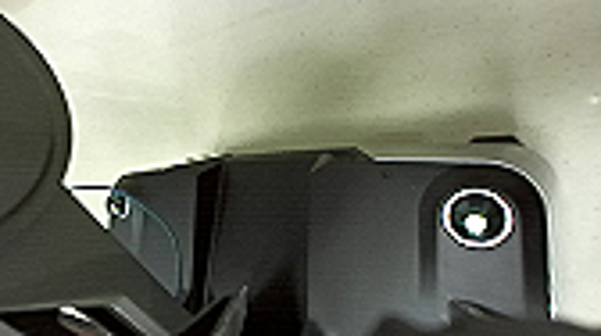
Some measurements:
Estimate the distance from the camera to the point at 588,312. 18.4 inches
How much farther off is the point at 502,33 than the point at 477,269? 8.9 inches
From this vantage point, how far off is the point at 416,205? 12.4 inches
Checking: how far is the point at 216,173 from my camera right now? 19.9 inches
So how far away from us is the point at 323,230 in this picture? 14.3 inches
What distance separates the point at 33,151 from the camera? 7.8 inches
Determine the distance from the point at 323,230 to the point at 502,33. 17.2 inches
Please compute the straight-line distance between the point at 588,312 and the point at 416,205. 15.0 inches
